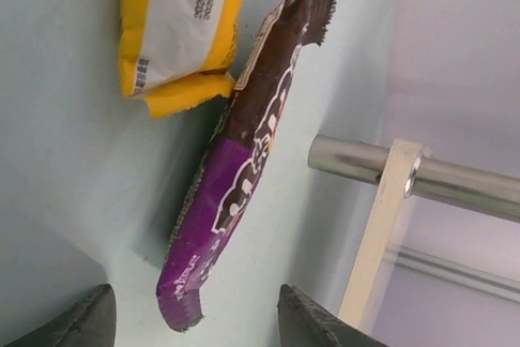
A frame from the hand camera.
if the purple packet at [232, 185] stays where it is, does the gripper have to go left to line up with it?
A. Yes
B. No

B

Is the Euclidean distance from the gripper fingertips to the yellow packet at [179, 35] greater than 30 mm?
A. Yes
B. No

A

Should the purple packet at [232, 185] go down or up in the frame in order to reach the yellow packet at [179, 35]?
A. up
B. down

A

